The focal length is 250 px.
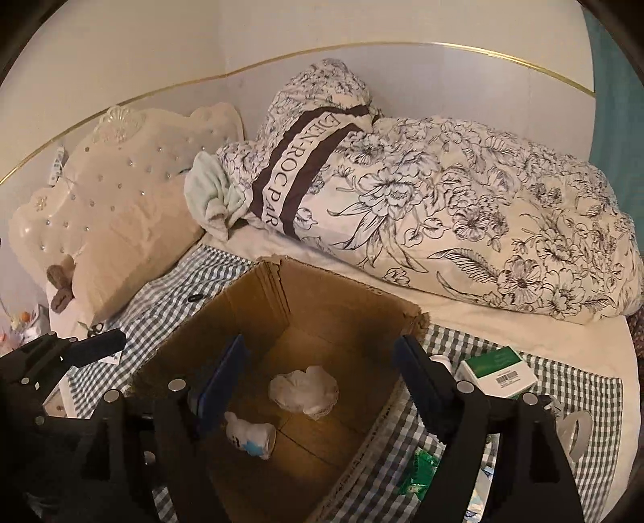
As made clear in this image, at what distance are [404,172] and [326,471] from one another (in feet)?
1.625

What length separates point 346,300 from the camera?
0.297m

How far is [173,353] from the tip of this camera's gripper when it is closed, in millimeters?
213

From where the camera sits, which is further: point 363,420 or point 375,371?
point 375,371

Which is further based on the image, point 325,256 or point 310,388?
point 325,256

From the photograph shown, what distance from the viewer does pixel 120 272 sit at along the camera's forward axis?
449 mm

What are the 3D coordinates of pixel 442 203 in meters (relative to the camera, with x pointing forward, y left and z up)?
(0.396, -0.214, 0.120)

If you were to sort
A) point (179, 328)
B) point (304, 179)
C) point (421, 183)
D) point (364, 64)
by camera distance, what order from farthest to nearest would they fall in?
1. point (364, 64)
2. point (304, 179)
3. point (421, 183)
4. point (179, 328)

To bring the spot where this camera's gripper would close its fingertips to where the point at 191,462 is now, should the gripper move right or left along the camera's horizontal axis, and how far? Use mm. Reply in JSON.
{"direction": "left", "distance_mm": 35}

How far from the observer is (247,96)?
1262 mm

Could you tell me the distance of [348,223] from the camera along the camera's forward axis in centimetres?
43.6

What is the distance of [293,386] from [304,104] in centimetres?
68.2

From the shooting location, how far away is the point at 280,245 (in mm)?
622

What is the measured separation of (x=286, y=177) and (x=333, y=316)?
29.8 centimetres

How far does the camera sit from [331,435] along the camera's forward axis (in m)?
0.272

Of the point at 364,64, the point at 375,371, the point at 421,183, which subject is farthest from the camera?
the point at 364,64

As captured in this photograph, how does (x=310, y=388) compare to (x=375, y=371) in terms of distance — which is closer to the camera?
(x=310, y=388)

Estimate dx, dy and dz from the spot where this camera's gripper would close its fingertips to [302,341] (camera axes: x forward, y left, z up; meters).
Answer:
(0.262, 0.032, -0.079)

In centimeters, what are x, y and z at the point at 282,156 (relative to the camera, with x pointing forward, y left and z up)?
(47.7, 8.2, 23.8)

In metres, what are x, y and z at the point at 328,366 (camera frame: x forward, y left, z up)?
(0.352, -0.009, -0.143)

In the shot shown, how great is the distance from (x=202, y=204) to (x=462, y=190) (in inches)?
25.10

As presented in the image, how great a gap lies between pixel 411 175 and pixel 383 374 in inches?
13.70

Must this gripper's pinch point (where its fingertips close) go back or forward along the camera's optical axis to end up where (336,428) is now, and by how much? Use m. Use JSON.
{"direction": "forward", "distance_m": 0.150}

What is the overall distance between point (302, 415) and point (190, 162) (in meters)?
1.417

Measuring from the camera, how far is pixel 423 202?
1.327 feet

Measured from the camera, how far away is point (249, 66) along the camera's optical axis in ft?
3.618

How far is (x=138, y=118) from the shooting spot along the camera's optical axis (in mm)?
863
